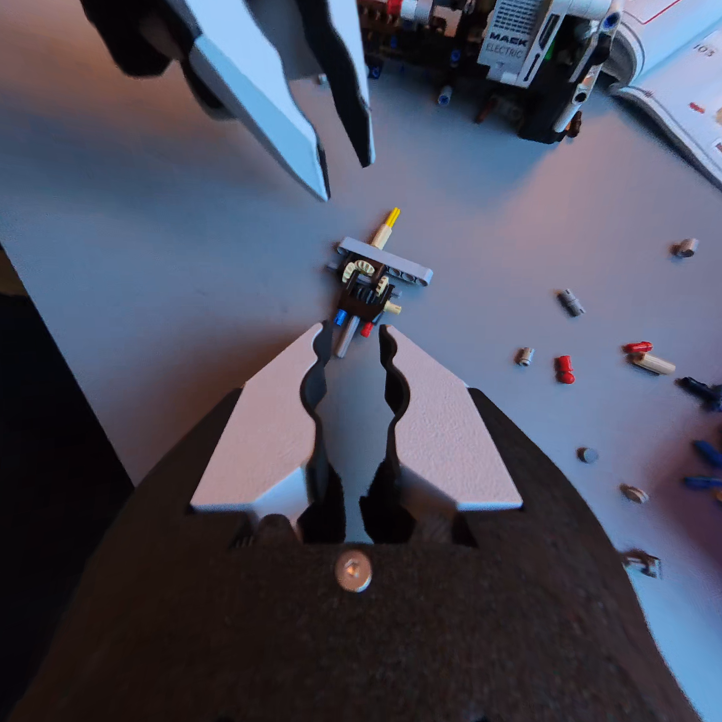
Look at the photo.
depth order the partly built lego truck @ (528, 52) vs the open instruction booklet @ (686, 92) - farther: the open instruction booklet
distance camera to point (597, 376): 17 cm
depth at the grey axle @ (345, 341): 16 cm
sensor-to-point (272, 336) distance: 17 cm
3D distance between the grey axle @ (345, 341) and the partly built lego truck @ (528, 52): 18 cm
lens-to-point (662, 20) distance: 19 cm
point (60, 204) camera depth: 18 cm
